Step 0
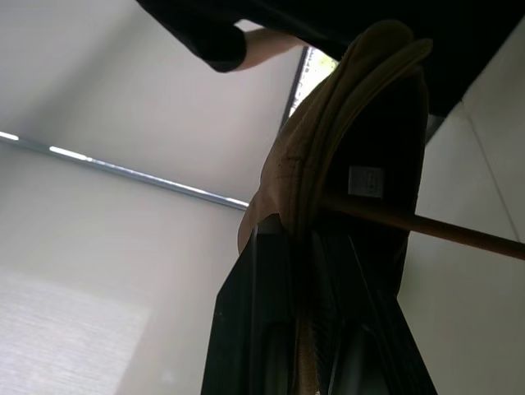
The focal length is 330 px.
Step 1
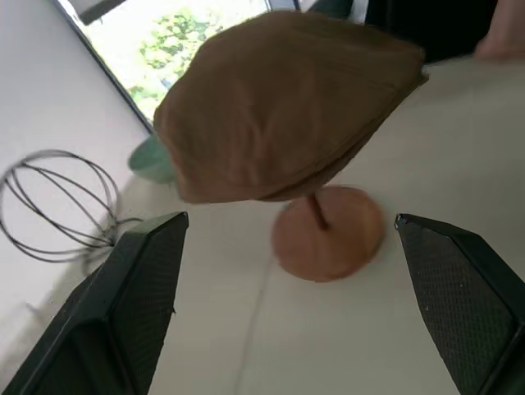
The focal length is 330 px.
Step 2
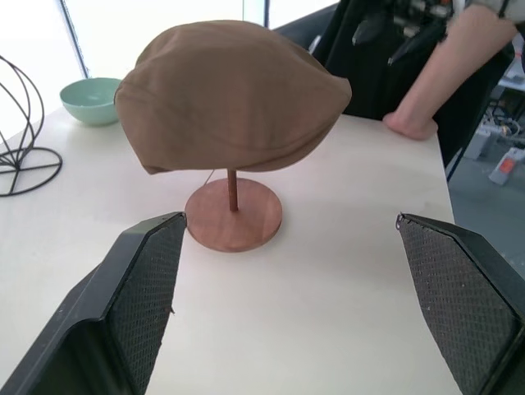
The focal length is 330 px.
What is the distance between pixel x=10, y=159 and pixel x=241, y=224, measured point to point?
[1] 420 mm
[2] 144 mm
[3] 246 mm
[1]
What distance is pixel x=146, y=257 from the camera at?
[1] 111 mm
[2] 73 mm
[2]
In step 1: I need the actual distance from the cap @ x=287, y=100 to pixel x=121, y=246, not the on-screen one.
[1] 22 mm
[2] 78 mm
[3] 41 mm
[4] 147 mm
[4]
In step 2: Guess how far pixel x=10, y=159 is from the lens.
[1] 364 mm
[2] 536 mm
[2]
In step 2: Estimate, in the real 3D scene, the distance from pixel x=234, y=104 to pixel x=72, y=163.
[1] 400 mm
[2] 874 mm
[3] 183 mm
[1]
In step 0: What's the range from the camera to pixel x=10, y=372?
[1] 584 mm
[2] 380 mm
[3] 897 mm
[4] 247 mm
[1]
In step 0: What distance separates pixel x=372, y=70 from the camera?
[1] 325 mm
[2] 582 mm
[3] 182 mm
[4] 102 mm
[4]
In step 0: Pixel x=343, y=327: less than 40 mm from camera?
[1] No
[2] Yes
[1]
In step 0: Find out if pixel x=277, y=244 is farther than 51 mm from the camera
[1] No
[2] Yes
[2]
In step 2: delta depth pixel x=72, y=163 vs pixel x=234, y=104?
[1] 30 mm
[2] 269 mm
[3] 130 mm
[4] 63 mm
[2]
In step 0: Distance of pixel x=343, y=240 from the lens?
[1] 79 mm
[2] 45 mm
[1]
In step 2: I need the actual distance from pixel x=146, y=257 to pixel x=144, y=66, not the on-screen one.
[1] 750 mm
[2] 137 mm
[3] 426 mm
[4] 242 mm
[4]
